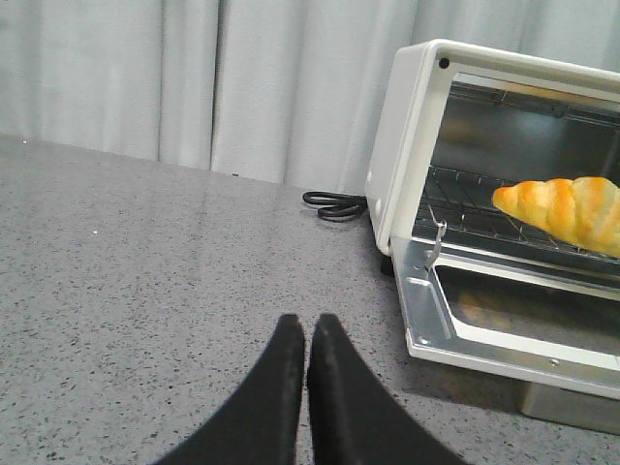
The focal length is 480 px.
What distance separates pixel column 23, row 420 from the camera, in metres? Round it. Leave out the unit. 0.21
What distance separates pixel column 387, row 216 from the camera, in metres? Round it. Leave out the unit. 0.41
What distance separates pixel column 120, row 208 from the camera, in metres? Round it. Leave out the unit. 0.48
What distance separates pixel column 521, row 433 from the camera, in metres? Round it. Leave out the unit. 0.27
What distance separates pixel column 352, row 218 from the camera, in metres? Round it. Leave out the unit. 0.58
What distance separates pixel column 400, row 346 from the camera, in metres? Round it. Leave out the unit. 0.33
